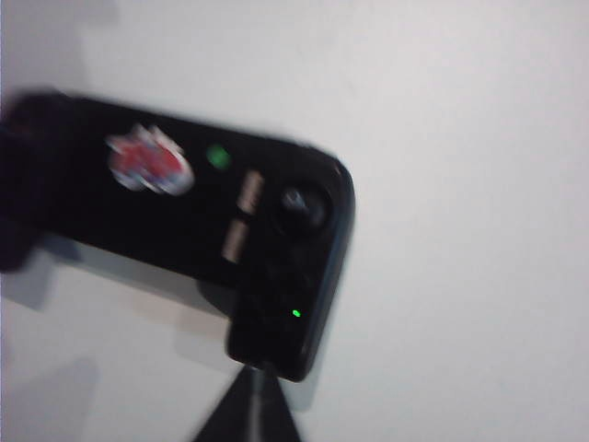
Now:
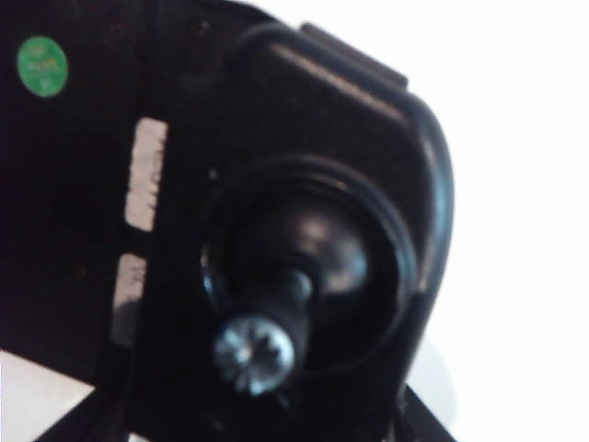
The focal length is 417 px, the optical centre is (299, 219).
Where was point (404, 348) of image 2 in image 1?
[344, 235]
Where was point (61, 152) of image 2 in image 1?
[219, 179]
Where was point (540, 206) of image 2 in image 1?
[408, 208]
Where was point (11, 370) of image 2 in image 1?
[146, 314]
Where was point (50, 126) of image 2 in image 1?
[217, 170]
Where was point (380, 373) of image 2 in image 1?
[336, 246]
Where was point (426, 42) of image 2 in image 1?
[359, 146]
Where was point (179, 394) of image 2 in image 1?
[262, 258]
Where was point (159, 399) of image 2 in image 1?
[253, 261]
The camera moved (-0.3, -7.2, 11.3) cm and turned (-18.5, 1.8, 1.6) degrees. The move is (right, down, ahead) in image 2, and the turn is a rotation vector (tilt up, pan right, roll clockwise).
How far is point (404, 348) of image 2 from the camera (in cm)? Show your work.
Same point in image 1: (344, 235)
Lens distortion: small
Without the rotation = (344, 235) rotated by (18.5, -1.8, -1.6) degrees = (331, 96)
Disparity in y = 96 − 348 = -252 px
Pixels from centre = 96 − 219 = -123 px
Depth = (focal length × move down − pixels from centre × move ahead) / disparity = (417 × (-7.2) − (-123) × 11.3) / (-252) = (-3002.4 − (-1389.9)) / (-252) = -1612.5 / (-252) = 6.4 cm
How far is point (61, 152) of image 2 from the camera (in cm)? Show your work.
Same point in image 1: (219, 179)
Lens distortion: small
Without the rotation = (219, 179) rotated by (18.5, -1.8, -1.6) degrees = (194, 35)
Disparity in x = 194 − 61 = 133 px
Pixels from centre = 194 − 299 = -105 px
Depth = (focal length × move right − pixels from centre × move ahead) / disparity = (417 × (-0.3) − (-105) × 11.3) / 133 = (-125.1 − (-1186.5)) / 133 = 1061.4 / 133 = 8.0 cm
